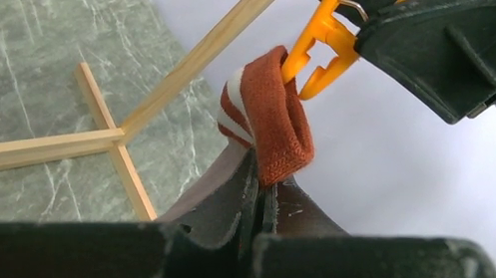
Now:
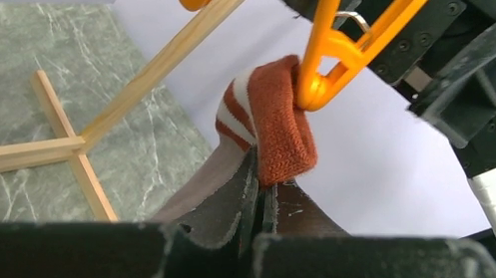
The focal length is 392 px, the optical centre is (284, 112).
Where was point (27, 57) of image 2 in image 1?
[71, 49]
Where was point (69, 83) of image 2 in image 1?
[110, 75]
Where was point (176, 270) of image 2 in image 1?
on the gripper
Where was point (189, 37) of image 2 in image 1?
[225, 30]
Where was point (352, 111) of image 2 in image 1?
[394, 106]
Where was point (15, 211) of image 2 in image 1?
[58, 200]
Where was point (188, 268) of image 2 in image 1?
on the gripper
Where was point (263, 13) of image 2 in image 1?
[303, 4]
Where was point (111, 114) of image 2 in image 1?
[149, 107]
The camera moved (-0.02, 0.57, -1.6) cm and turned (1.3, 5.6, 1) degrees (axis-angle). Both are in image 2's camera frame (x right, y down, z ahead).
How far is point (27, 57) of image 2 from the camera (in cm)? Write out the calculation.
Match in image 1: (71, 49)
Lens distortion: small
With the camera's turn undone = (71, 49) rotated by (-1.3, -5.6, -1) degrees = (18, 59)
Disparity in x = 18 - 27 = -9 px, too small to triangulate
Depth ≈ 60.1 cm
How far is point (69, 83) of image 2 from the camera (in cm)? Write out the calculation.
Match in image 1: (110, 75)
Lens distortion: small
With the camera's turn undone = (110, 75) rotated by (-1.3, -5.6, -1) degrees = (62, 86)
Disparity in x = 62 - 69 = -7 px, too small to triangulate
Depth ≈ 63.7 cm
